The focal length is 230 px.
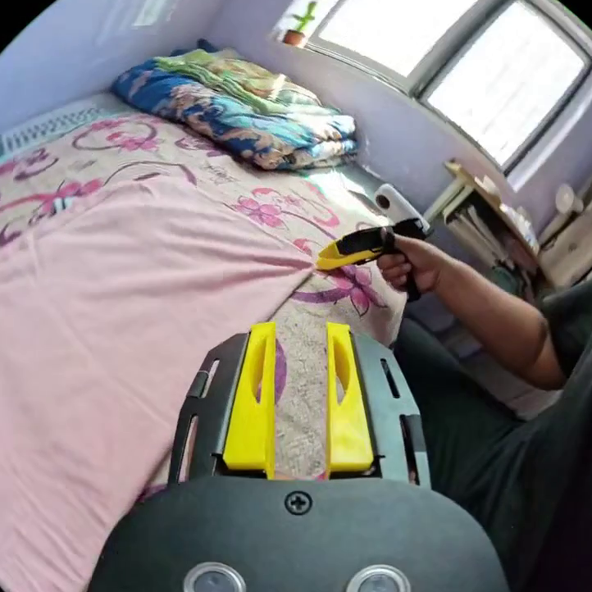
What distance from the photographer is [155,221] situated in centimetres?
36.2

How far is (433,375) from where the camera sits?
0.398 metres

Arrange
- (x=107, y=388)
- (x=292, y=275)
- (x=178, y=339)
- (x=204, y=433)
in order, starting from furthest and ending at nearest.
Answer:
(x=292, y=275) > (x=178, y=339) > (x=107, y=388) > (x=204, y=433)

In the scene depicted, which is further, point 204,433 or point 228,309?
point 228,309

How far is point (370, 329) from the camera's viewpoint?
43.1 cm

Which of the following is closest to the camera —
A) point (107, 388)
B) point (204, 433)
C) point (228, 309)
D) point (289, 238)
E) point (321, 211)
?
point (204, 433)

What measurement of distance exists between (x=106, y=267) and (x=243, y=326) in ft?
0.748

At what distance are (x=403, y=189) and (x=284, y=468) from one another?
1.444 m

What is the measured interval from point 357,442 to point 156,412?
8.98 inches

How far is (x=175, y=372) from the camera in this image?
0.764 feet

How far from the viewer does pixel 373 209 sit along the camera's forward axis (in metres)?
0.892

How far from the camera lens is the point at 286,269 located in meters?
0.424

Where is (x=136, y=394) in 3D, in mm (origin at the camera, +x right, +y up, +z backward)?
(-173, -100, -198)

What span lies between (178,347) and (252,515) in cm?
25.4

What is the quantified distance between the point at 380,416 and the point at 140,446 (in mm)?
235

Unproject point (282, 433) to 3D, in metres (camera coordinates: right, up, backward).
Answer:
(-0.017, -0.158, -0.237)

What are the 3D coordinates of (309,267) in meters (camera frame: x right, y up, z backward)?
(0.026, 0.056, -0.454)

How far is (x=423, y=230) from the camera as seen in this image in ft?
1.247

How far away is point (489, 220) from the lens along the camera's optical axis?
72.4 centimetres

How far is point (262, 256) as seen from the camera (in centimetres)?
41.5

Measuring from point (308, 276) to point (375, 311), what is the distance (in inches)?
6.56

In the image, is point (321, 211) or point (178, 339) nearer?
point (178, 339)

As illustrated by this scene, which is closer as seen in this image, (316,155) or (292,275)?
(292,275)
